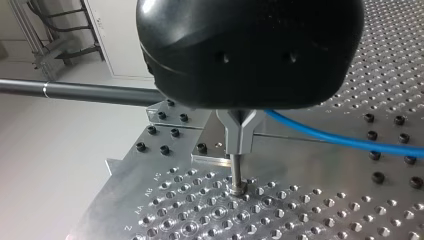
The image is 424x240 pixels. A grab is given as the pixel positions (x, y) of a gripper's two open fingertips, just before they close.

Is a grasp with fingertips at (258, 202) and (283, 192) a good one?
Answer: No

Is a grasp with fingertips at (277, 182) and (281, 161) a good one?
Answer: No

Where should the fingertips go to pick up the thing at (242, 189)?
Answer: [[229, 174], [251, 189]]

